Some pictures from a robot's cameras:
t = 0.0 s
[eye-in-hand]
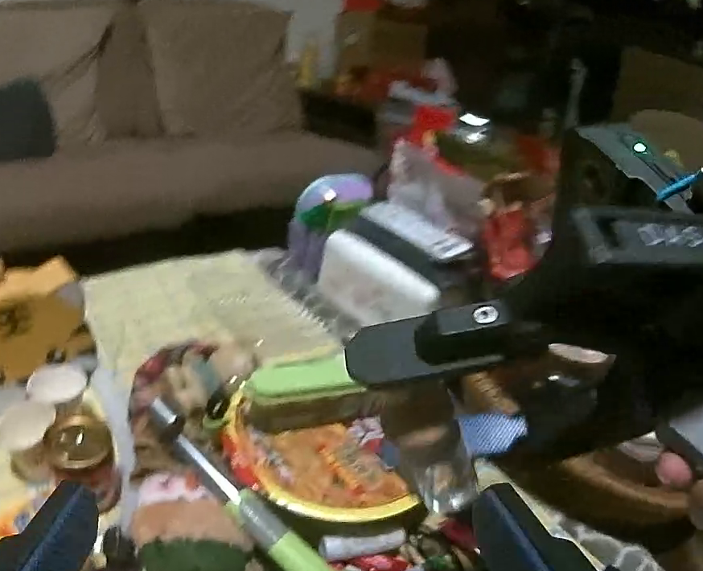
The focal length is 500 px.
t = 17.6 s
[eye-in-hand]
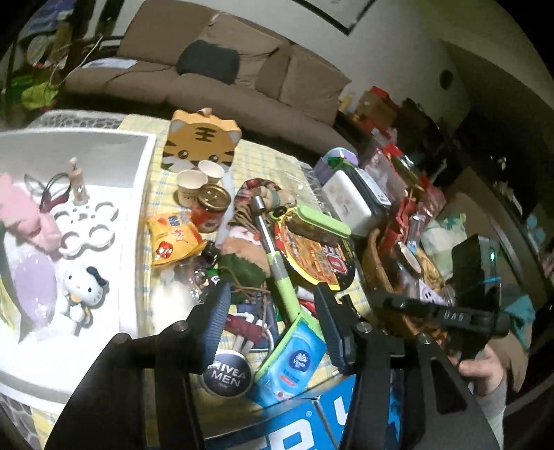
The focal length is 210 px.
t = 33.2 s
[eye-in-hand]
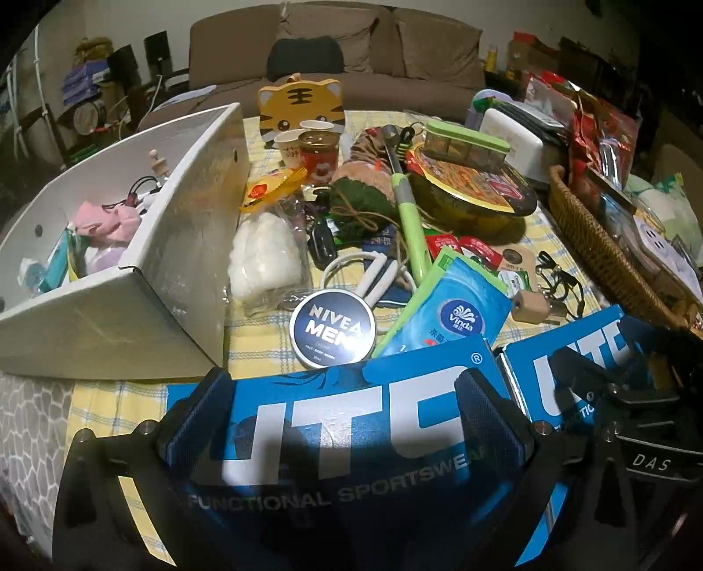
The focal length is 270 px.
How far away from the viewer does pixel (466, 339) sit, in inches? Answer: 5.0 inches.
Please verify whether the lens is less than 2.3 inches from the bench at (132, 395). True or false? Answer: False.
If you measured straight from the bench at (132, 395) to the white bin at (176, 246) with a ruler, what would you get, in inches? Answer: 5.0 inches.
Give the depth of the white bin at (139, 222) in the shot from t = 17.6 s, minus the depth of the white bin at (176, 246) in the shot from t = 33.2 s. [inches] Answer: 1.4 inches.
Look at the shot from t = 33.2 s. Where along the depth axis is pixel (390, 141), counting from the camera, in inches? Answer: 10.7 inches.
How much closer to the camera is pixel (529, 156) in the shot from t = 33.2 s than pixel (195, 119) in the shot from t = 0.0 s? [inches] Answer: 46.1 inches.
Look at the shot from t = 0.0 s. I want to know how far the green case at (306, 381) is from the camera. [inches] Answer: 12.9 inches.
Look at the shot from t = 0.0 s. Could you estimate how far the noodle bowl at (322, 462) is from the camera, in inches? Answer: 12.6 inches.
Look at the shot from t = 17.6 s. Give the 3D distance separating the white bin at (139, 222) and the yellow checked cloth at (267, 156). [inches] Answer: 18.8 inches.
